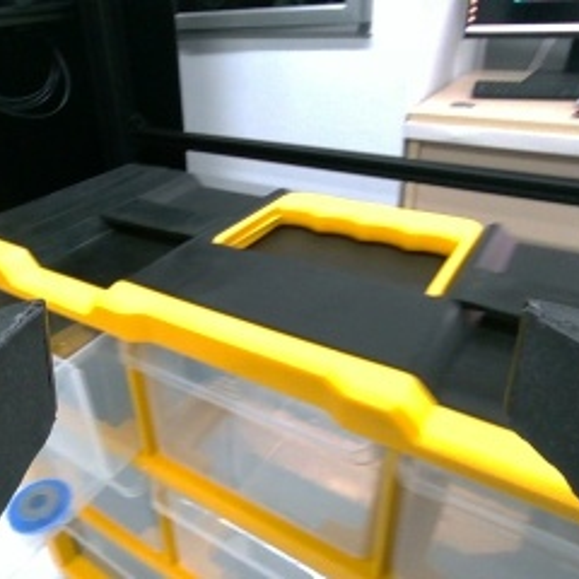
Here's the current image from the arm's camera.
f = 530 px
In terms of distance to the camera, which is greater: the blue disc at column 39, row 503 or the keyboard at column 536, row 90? The keyboard
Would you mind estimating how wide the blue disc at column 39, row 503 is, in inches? About 1 in
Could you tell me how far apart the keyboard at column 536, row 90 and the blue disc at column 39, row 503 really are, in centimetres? About 148 cm
